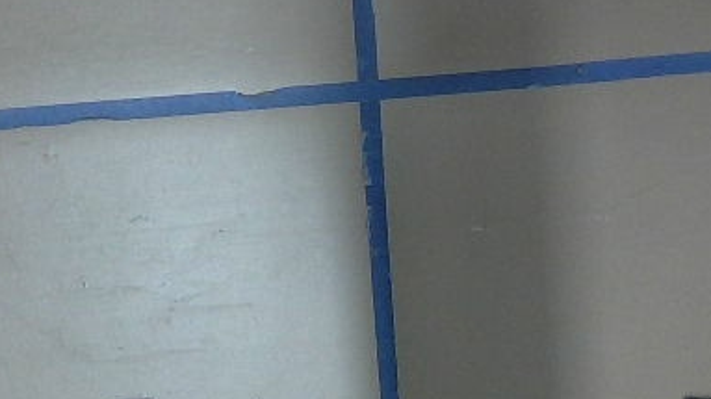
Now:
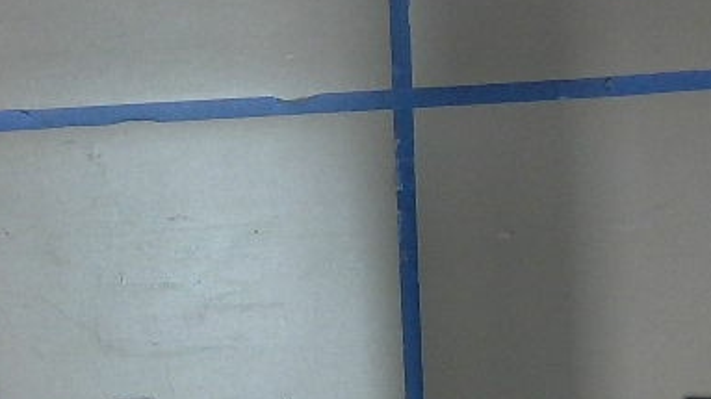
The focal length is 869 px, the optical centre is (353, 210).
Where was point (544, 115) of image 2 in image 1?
[515, 105]
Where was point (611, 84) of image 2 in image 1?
[583, 71]
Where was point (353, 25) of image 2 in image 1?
[315, 15]
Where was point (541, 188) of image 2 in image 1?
[513, 179]
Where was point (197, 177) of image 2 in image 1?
[159, 176]
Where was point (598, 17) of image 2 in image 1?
[568, 2]
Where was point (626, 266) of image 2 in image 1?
[602, 256]
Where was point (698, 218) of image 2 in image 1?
[675, 205]
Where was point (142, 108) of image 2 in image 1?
[98, 107]
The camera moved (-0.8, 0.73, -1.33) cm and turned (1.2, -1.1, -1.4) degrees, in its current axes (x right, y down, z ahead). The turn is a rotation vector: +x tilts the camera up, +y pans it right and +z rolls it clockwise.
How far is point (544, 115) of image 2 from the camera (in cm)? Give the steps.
Match in image 1: (515, 105)
Lens distortion: small
Corrected for the turn = (515, 105) rotated by (-1.2, 1.1, 1.4) degrees = (534, 127)
Disparity in y = 127 - 115 = 12 px
Pixels from centre = 127 - 210 = -83 px
Depth = (focal length * move down - pixels from centre * move ahead) / disparity = (869 * 0.73 - (-83) * (-1.33)) / 12 = (634.37 - 110.39) / 12 = 523.98 / 12 = 43.7 cm
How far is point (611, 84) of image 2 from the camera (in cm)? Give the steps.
Match in image 1: (583, 71)
Lens distortion: small
Corrected for the turn = (583, 71) rotated by (-1.2, 1.1, 1.4) degrees = (603, 95)
Disparity in y = 95 - 84 = 11 px
Pixels from centre = 95 - 210 = -115 px
Depth = (focal length * move down - pixels from centre * move ahead) / disparity = (869 * 0.73 - (-115) * (-1.33)) / 11 = (634.37 - 152.95) / 11 = 481.42 / 11 = 43.8 cm
